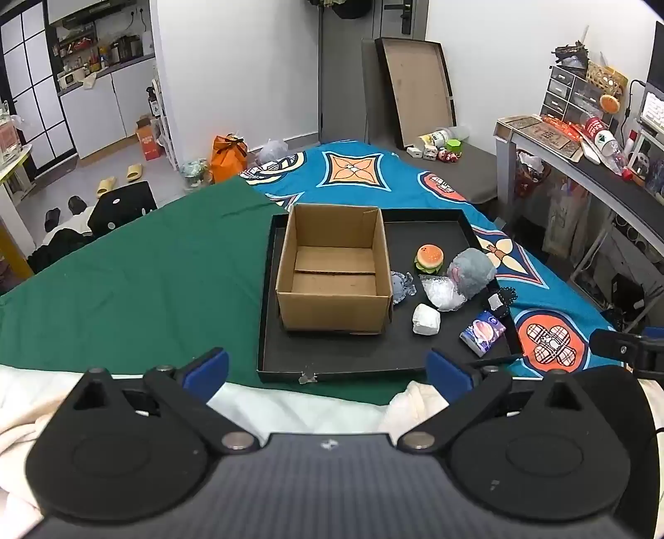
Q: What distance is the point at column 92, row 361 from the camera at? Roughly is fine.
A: 41 centimeters
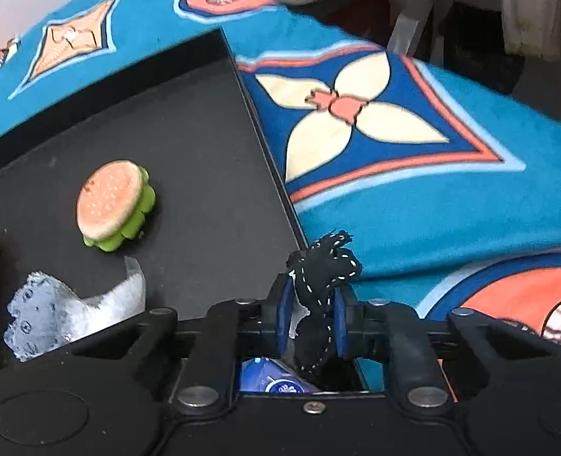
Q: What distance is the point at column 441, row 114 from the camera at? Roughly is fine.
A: 25 centimeters
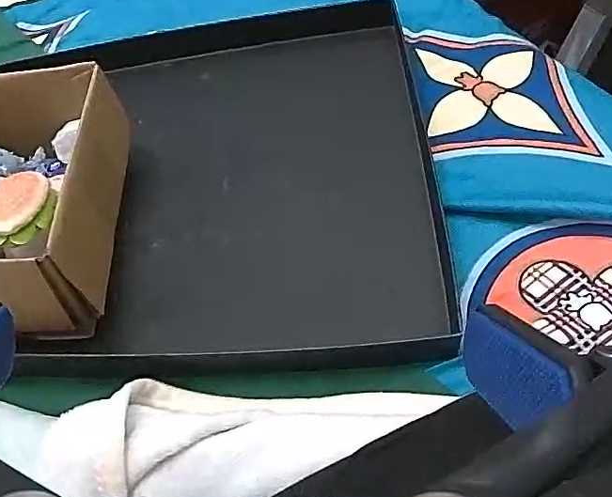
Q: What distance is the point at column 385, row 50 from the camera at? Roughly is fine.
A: 61 centimeters
